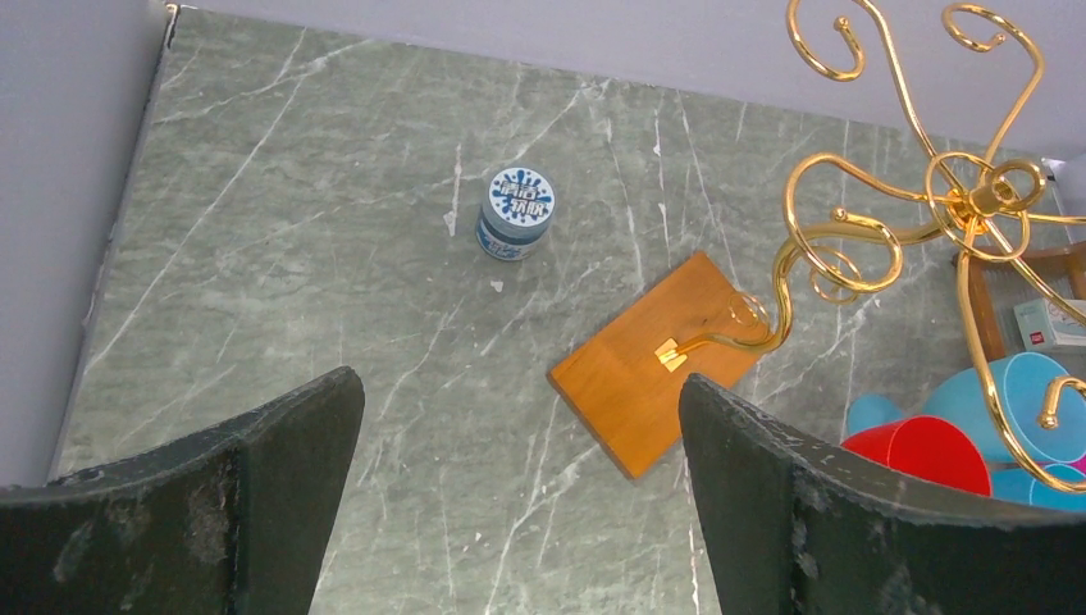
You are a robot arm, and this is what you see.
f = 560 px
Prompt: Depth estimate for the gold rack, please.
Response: That's 10 inches.

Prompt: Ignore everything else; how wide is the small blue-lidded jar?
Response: Roughly 2 inches.

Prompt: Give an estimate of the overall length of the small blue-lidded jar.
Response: 3 inches, roughly.

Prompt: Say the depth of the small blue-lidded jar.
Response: Roughly 19 inches from the viewpoint.

